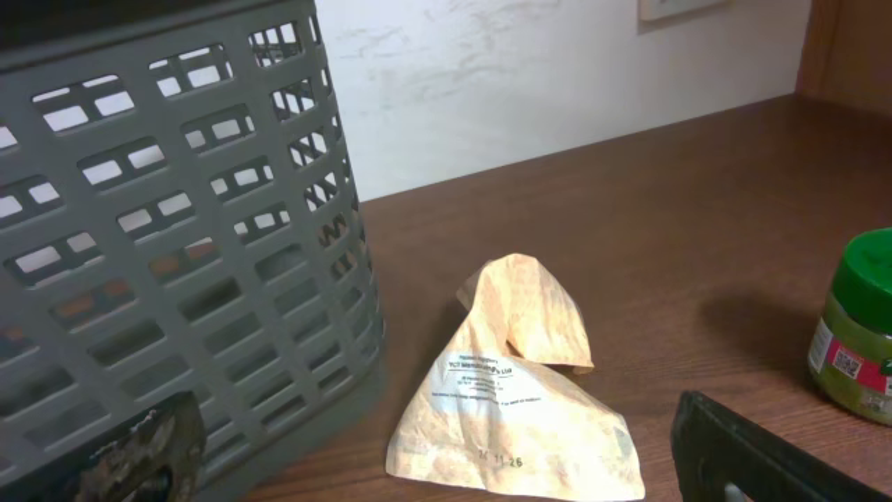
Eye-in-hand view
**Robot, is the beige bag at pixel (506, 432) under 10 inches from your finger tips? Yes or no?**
yes

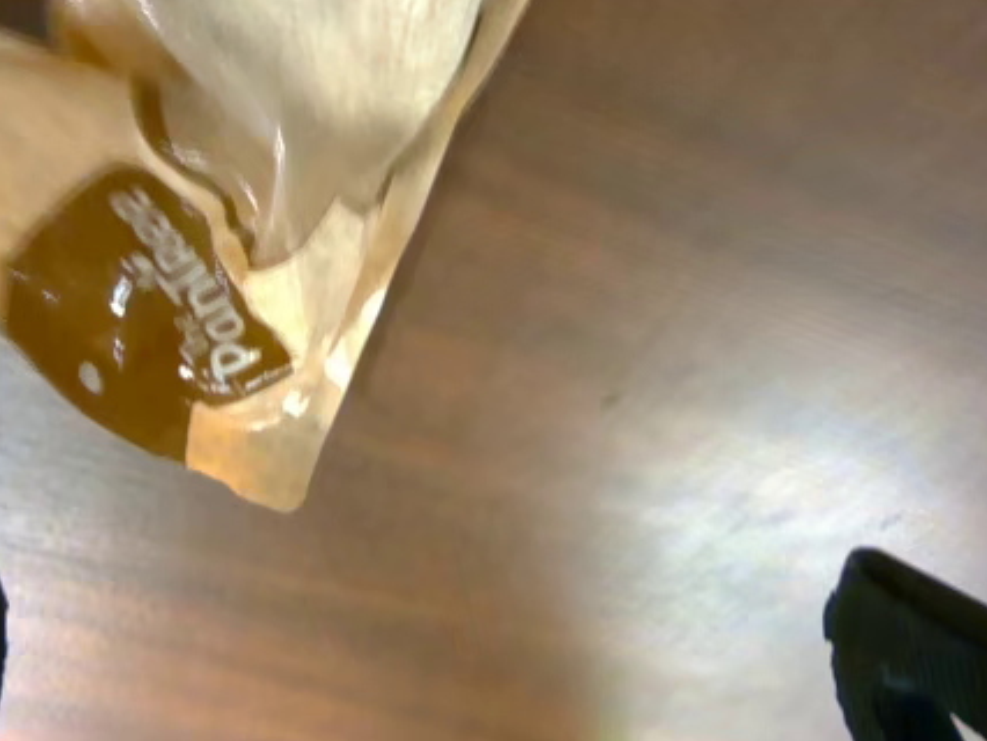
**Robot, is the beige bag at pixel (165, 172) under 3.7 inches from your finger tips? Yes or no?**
no

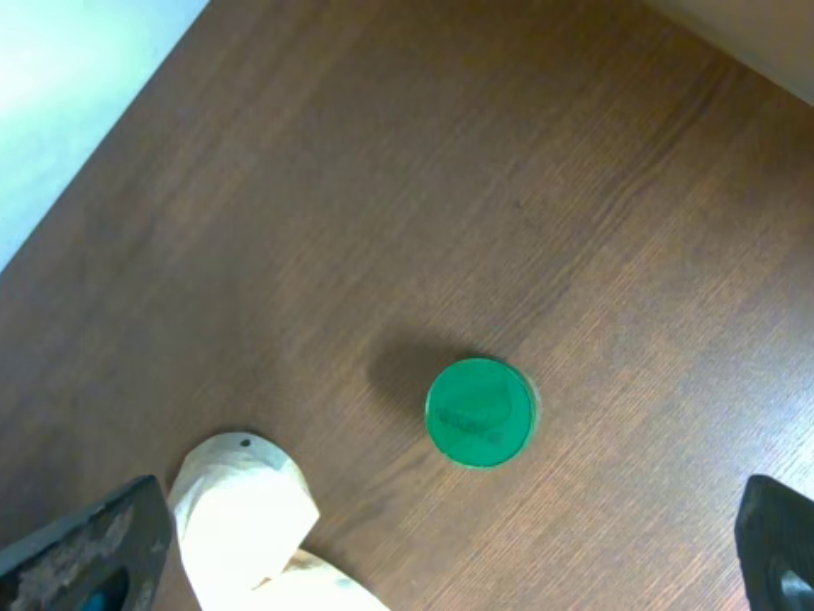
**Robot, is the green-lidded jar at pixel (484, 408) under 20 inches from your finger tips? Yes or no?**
yes

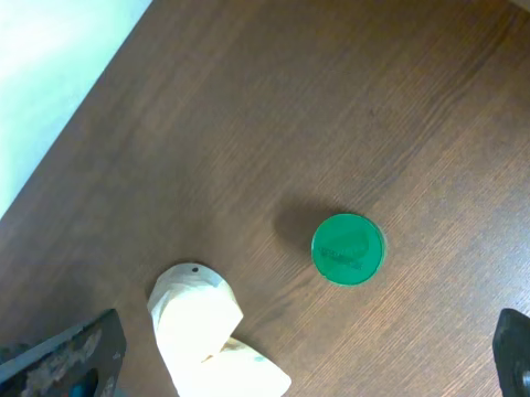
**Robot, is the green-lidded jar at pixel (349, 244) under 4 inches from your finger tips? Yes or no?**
no

